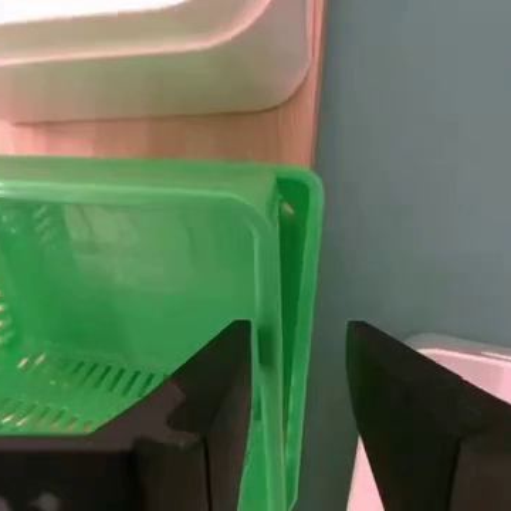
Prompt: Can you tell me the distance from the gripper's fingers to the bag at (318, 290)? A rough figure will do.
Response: Bag not found

